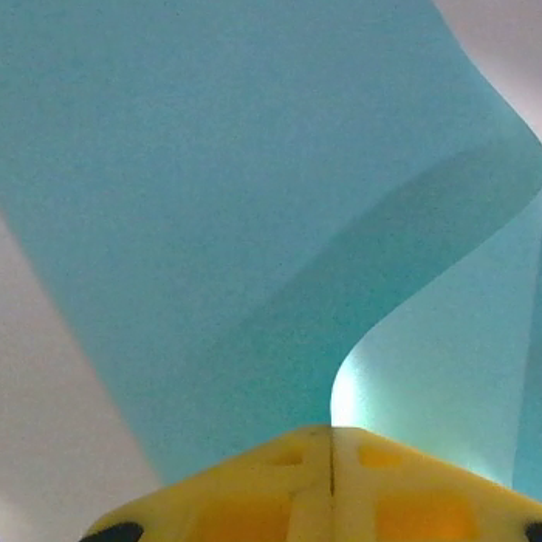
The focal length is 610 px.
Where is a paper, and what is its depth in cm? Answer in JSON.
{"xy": [211, 140], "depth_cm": 12.0}
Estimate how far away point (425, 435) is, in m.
0.119
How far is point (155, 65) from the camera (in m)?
0.121
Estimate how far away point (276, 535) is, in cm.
7.3
